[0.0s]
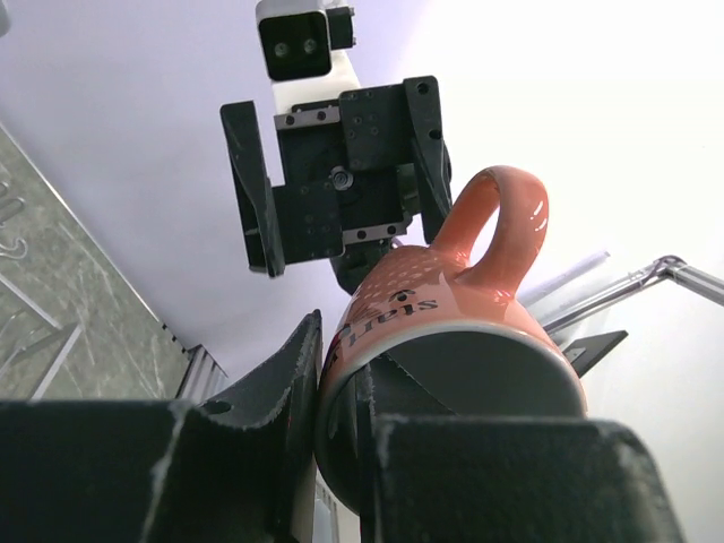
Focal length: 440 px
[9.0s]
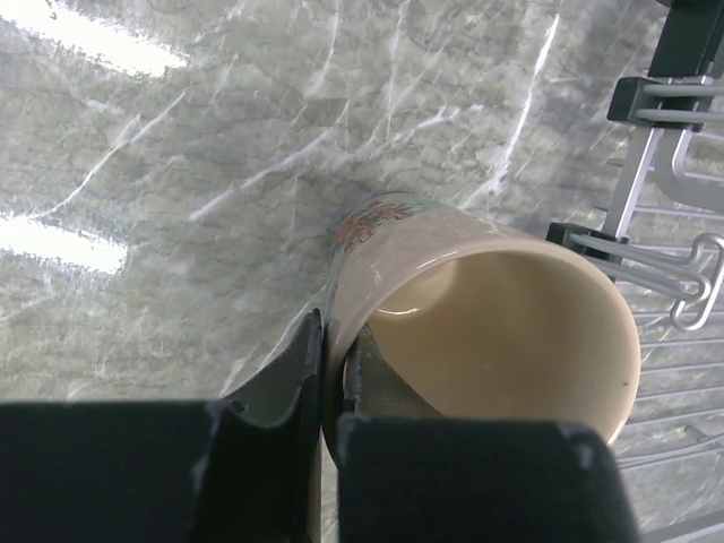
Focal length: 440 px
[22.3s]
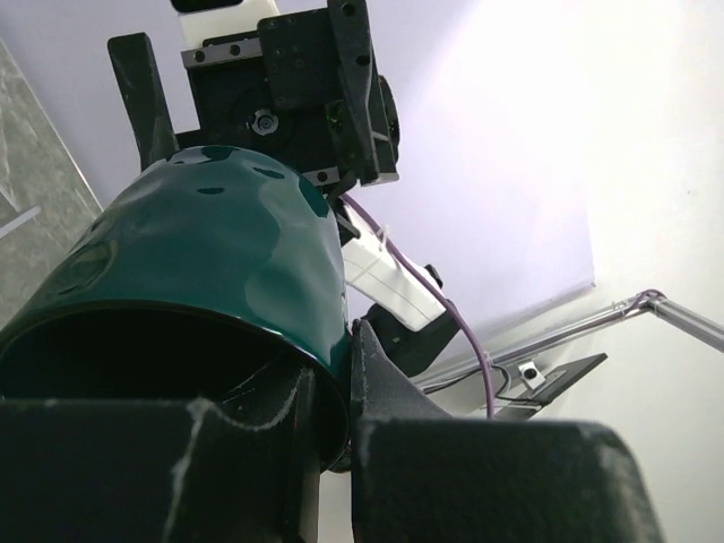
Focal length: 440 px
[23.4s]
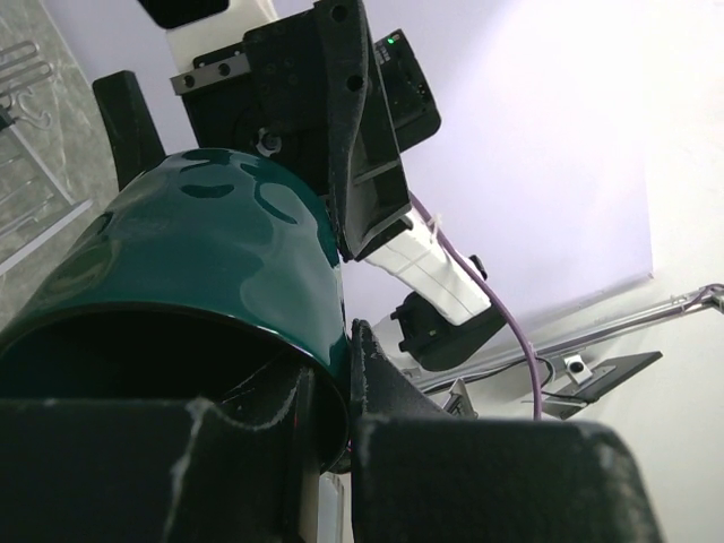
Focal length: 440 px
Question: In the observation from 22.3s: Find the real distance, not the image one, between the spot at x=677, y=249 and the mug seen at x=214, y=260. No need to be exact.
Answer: Between the spot at x=677, y=249 and the mug seen at x=214, y=260, the distance is 1210 mm.

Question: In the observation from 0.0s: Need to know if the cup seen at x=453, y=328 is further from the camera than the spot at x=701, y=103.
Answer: no

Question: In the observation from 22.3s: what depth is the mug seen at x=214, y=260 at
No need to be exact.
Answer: As far as I can tell, the mug seen at x=214, y=260 is 101 mm from the camera.

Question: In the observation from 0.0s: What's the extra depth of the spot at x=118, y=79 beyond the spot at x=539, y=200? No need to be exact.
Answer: The distance from the camera to the spot at x=118, y=79 exceeds that to the spot at x=539, y=200 by 568 mm.

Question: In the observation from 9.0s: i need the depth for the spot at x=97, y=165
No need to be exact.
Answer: The distance between the lens and the spot at x=97, y=165 is 193 mm.

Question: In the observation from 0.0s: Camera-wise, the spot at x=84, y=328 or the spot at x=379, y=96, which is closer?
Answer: Between the spot at x=84, y=328 and the spot at x=379, y=96, the one that comes first in depth is the spot at x=379, y=96.

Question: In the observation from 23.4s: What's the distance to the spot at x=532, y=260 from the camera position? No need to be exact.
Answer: The spot at x=532, y=260 lies at roughly 924 mm from the camera.

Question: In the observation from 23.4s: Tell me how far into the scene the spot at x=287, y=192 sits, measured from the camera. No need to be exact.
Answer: Measured from the camera, the spot at x=287, y=192 is 144 mm away.

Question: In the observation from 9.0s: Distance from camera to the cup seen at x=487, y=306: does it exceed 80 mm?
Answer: yes

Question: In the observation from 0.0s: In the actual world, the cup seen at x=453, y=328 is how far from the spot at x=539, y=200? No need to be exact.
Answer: A straight line from the cup seen at x=453, y=328 to the spot at x=539, y=200 would be 40 mm long.

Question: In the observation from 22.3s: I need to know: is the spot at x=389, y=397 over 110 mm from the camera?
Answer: no

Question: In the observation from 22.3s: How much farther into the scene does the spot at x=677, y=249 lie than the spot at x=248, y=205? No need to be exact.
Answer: With the spot at x=248, y=205 set to zero depth, the spot at x=677, y=249 sits at 903 mm.

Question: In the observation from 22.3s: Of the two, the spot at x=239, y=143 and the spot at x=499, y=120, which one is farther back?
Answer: Between the spot at x=239, y=143 and the spot at x=499, y=120, the greater distance from the camera belongs to the spot at x=499, y=120.

